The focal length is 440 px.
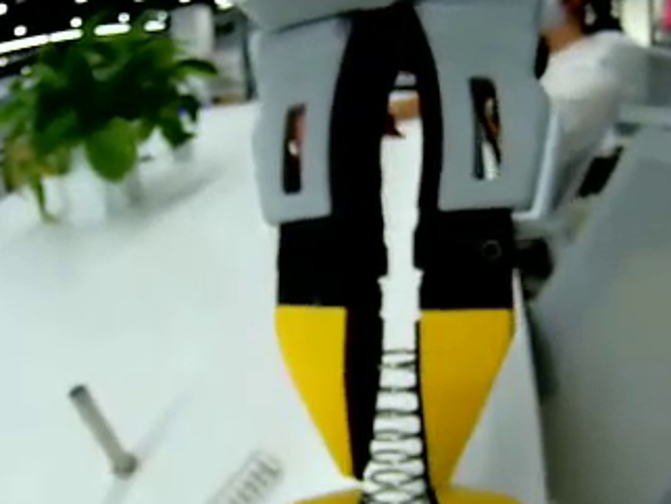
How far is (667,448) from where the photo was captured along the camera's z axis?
0.14 m

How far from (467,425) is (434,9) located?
4.09 inches

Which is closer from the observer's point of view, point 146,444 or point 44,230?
point 146,444

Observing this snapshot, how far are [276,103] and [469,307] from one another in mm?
77

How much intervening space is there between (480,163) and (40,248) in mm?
633

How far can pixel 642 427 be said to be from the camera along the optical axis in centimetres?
15.6

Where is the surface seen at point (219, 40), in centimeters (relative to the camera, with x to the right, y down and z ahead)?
(-160.4, -283.5, 533.5)

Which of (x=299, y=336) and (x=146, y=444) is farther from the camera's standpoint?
(x=146, y=444)

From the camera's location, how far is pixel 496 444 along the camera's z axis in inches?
7.73

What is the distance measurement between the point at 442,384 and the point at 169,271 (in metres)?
0.37

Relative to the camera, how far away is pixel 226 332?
1.029 feet

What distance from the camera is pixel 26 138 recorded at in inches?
20.22

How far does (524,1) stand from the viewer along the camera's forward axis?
92mm

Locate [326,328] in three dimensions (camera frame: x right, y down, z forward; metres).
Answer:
(-0.002, 0.018, 0.107)

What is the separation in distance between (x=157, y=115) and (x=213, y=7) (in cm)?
575.6

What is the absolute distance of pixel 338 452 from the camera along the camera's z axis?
0.11 m

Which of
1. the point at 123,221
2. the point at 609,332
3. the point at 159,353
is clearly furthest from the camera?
the point at 123,221

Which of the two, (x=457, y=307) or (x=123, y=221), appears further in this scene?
(x=123, y=221)

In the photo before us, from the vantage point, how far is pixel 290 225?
115 millimetres

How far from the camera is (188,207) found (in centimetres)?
59.4

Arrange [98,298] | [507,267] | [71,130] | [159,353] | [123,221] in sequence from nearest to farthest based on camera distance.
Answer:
[507,267], [159,353], [98,298], [71,130], [123,221]

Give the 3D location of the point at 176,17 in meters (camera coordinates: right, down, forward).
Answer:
(-2.233, -3.187, 5.153)

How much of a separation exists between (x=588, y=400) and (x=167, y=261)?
39.6 centimetres
